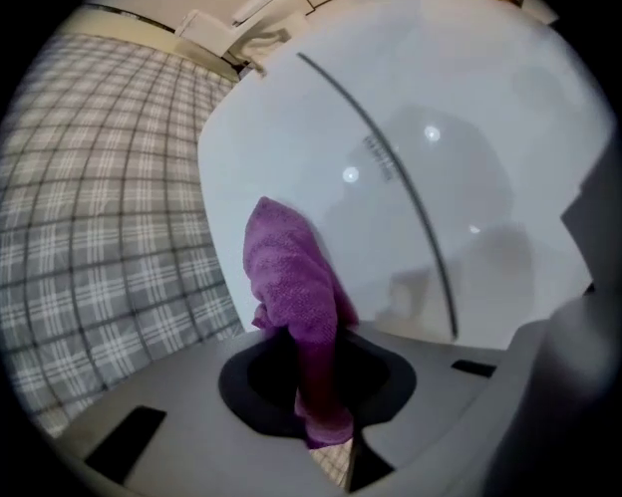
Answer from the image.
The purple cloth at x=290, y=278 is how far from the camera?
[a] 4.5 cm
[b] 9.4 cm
[b] 9.4 cm
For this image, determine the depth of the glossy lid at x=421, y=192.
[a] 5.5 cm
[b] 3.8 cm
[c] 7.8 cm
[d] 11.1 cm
[c] 7.8 cm
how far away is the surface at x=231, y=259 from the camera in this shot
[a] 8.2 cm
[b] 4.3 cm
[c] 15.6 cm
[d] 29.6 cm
[c] 15.6 cm
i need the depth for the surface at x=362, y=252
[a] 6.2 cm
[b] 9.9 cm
[b] 9.9 cm
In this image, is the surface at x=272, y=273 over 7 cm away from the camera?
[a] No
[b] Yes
[b] Yes
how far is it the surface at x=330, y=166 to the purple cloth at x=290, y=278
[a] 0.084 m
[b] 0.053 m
[a] 0.084 m
